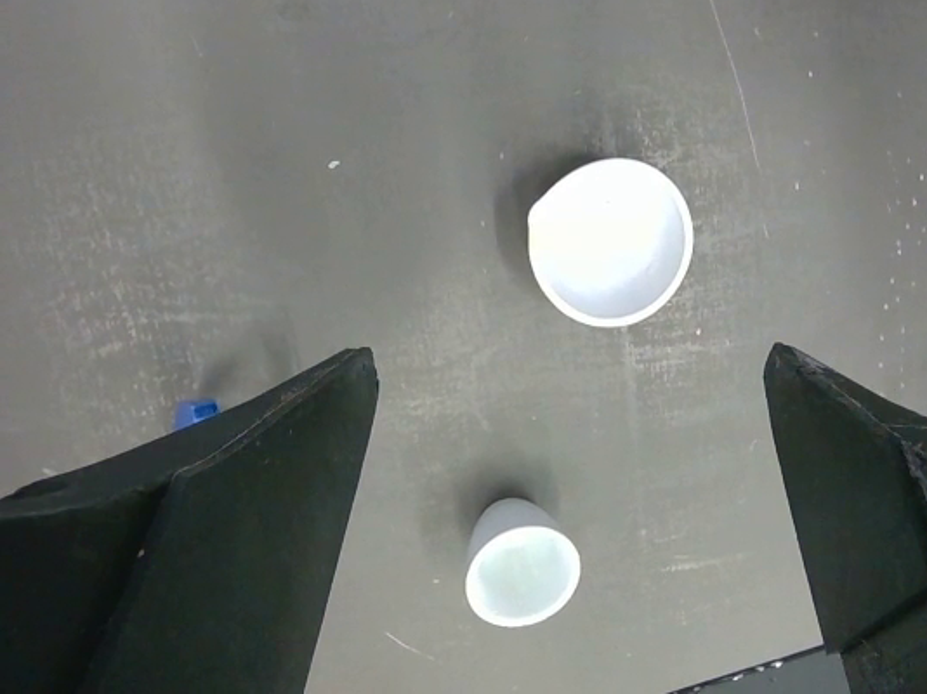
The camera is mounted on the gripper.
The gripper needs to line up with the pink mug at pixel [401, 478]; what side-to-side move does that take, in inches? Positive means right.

No pink mug in this image

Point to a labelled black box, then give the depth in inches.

Not in view

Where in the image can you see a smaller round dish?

[525, 559]

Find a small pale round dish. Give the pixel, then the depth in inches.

[610, 242], 10.7 inches

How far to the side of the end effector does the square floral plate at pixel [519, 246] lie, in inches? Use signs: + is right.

No square floral plate in view

